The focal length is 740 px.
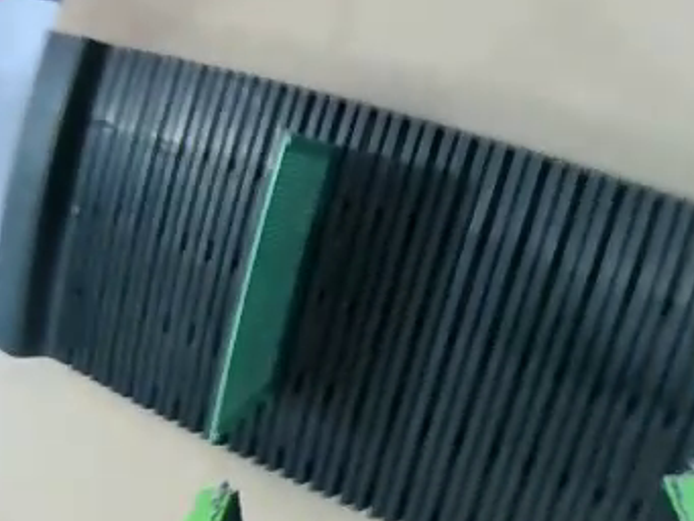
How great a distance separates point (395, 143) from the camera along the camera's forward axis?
0.318 metres

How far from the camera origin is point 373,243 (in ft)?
1.064

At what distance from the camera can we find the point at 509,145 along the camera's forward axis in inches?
11.74

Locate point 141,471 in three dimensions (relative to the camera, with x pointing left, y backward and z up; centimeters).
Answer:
(12.0, -40.1, -11.8)

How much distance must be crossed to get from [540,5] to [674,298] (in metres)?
0.144

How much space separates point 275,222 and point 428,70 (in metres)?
0.110

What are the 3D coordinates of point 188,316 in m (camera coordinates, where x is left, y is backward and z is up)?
(0.079, -0.361, -0.027)

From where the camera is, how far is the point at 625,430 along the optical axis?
0.277 meters

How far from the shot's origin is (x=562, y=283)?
287mm

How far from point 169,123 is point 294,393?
0.148 metres

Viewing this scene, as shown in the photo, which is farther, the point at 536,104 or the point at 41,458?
the point at 41,458

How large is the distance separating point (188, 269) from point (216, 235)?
2.4 cm

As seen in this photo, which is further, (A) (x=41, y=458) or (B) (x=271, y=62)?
(A) (x=41, y=458)

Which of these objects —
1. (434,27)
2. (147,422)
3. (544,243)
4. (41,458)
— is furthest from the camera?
(41,458)

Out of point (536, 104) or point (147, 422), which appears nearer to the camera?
point (536, 104)

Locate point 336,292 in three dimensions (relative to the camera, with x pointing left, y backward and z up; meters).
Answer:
(0.005, -0.331, -0.014)

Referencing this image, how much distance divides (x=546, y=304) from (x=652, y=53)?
0.391 feet

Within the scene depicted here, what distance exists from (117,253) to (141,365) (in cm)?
6.0

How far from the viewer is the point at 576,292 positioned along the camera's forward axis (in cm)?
28.5

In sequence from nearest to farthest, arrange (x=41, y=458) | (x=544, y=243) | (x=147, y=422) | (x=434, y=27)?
1. (x=544, y=243)
2. (x=434, y=27)
3. (x=147, y=422)
4. (x=41, y=458)

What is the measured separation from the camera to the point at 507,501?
0.297 meters

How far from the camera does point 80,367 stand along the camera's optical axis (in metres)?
0.397

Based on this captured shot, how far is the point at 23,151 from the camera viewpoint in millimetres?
378
